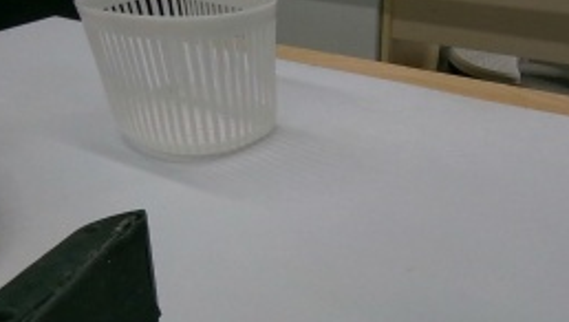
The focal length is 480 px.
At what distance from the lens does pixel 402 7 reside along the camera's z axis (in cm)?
147.4

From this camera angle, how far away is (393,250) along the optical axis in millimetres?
242

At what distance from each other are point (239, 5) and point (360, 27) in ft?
4.141

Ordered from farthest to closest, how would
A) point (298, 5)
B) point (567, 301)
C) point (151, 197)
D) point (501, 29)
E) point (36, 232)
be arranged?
point (298, 5), point (501, 29), point (151, 197), point (36, 232), point (567, 301)

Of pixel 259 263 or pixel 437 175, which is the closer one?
pixel 259 263

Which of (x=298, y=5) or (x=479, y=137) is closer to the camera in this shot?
(x=479, y=137)

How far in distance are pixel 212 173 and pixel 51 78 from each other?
0.256m

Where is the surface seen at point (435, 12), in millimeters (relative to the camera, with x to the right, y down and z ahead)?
(451, -441, 1422)

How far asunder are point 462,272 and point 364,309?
5.4cm

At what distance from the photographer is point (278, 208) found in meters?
0.281

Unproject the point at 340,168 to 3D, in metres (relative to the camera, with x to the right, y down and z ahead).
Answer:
(0.038, 0.005, 0.315)

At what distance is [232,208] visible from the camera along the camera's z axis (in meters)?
0.284

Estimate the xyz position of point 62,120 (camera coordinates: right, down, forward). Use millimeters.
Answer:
(-175, -31, 402)

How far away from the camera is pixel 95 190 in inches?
12.19

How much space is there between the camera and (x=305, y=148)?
34.1cm

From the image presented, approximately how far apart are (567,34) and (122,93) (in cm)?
128.5

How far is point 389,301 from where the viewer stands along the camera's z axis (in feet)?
0.697

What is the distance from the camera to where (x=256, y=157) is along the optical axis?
33.3 centimetres

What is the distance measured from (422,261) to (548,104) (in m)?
0.273

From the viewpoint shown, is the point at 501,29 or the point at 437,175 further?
the point at 501,29

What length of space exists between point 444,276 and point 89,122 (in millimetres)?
301

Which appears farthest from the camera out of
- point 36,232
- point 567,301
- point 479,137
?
point 479,137

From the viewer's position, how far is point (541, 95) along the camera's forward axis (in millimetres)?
437
